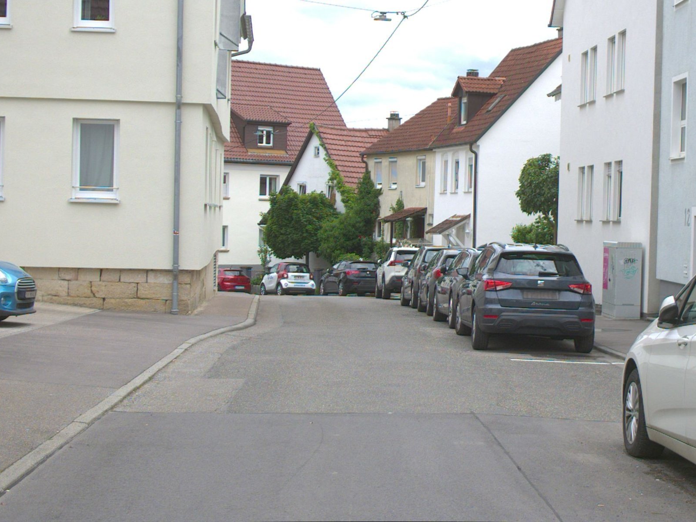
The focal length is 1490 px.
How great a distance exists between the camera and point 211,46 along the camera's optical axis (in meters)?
26.7

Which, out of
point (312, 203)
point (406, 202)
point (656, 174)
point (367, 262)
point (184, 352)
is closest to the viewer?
point (184, 352)

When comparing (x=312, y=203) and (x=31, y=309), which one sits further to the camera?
(x=312, y=203)

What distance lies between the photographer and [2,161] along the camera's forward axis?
88.7ft

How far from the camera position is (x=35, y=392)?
13.6m

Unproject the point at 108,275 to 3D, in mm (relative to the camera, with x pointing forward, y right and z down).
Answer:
(26915, -4301, 254)

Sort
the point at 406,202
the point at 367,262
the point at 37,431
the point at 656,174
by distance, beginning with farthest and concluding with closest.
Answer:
the point at 406,202 → the point at 367,262 → the point at 656,174 → the point at 37,431

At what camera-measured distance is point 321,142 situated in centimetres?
7497

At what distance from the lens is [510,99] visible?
59.3 meters

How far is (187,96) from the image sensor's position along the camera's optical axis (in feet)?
87.5

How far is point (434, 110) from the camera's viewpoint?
6997 cm

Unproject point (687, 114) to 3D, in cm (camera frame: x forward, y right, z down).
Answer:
(2683, 614, -263)

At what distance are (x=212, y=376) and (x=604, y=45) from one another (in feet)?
70.0

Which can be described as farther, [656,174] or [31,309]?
[656,174]

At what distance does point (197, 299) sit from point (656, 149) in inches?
378

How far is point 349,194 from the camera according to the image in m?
73.4

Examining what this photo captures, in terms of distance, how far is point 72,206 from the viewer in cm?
2670

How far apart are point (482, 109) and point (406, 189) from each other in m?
7.65

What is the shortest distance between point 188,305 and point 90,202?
99.4 inches

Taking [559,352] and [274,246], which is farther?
[274,246]

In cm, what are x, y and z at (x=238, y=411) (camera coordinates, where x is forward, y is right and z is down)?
(1313, -97, 132)

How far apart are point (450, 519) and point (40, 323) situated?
15.1 metres

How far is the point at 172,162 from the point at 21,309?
6.67 meters
